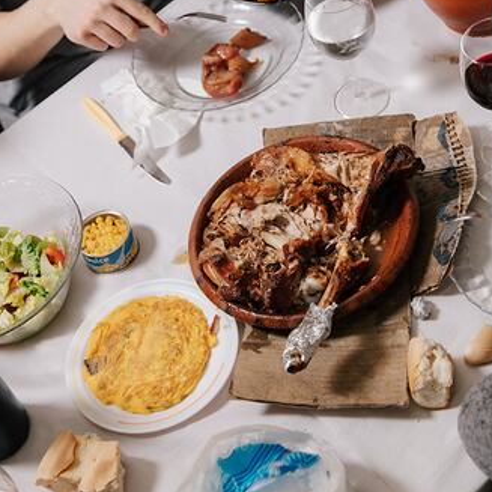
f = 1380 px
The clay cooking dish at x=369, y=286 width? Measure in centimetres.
About 28.1 cm across.

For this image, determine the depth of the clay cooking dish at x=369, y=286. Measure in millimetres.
Looks like 1646 mm.

